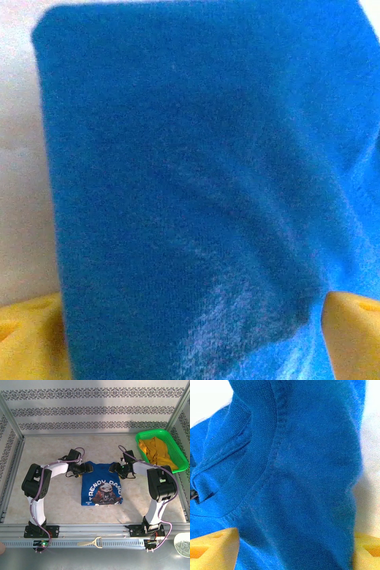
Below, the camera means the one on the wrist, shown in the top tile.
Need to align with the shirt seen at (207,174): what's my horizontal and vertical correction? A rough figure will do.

Right: 0 centimeters and up: 4 centimeters

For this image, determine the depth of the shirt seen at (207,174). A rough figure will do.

About 8 centimeters

